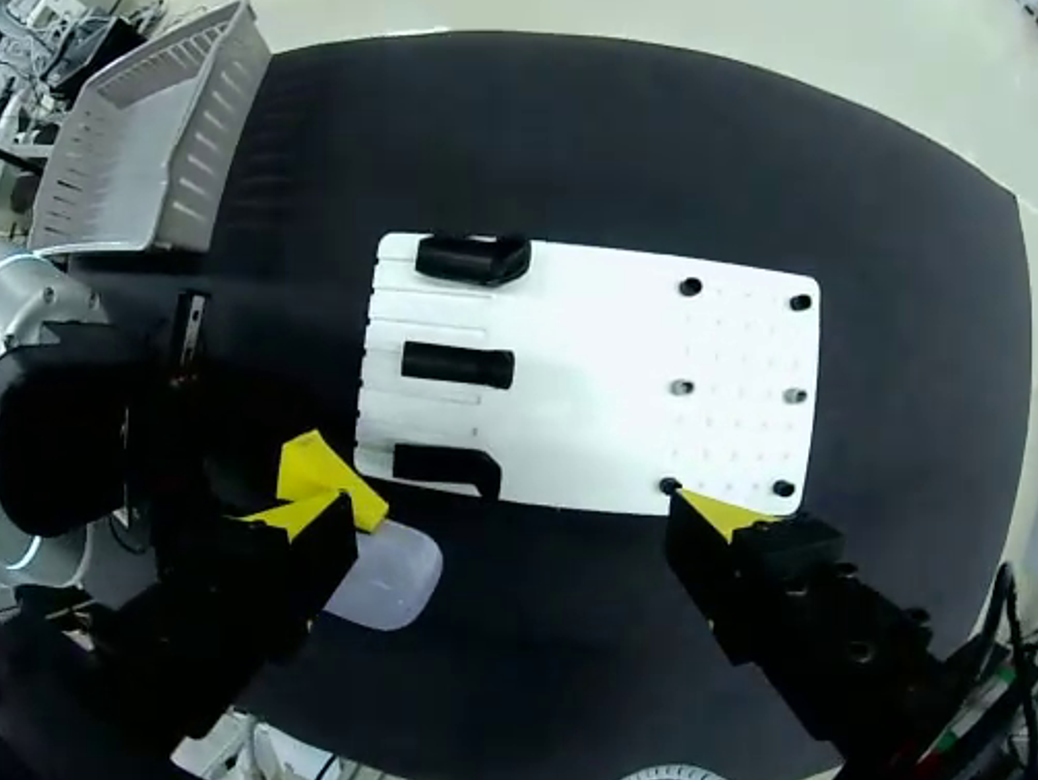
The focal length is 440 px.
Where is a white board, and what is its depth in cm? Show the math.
Location: (588, 431)
Edge pixels: (576, 506), (602, 249)
Apparent size = √((602 − 576)² + (506 − 249)²) = 258 px
True size ≈ 15.6 cm
Depth = focal length × true size ÷ apparent size = 440 × 15.6 ÷ 258 = 26.6 cm
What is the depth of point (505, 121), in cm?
27.7
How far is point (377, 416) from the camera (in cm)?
26.2
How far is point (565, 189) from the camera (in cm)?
26.9
